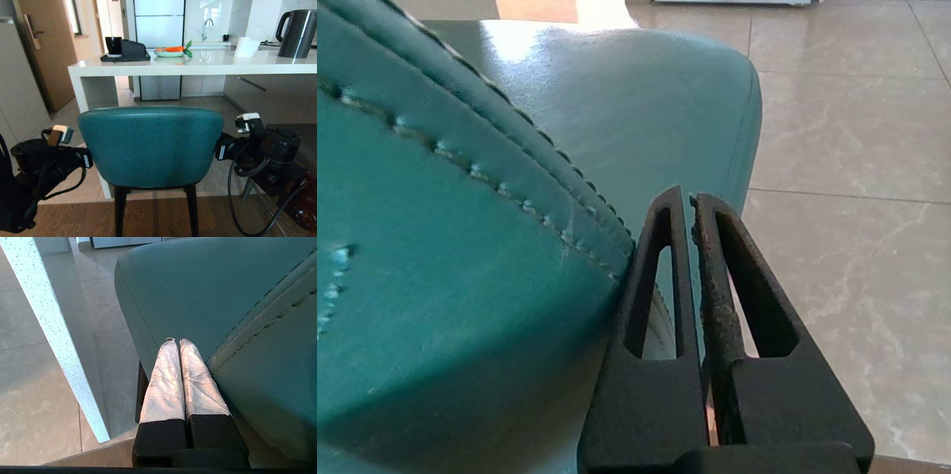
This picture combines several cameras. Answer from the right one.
distance from the surface at x=900, y=220 to the surface at x=786, y=154 (feet): 1
the surface at x=900, y=220 or the surface at x=824, y=51 farther away: surface at x=824, y=51
Distance (the tiled floor @ x=892, y=177, the surface at x=704, y=20) (feet): 4
sensor-to-tiled floor @ x=892, y=177 distance (feet): 4
